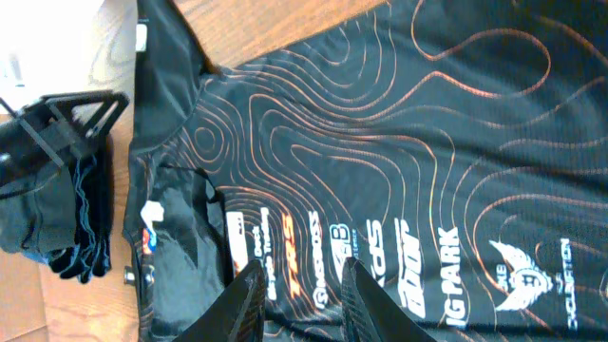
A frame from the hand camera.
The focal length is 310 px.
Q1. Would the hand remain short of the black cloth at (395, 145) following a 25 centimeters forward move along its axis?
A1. no

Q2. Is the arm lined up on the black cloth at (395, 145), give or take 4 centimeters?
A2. no

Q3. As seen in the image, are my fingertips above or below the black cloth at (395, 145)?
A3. below

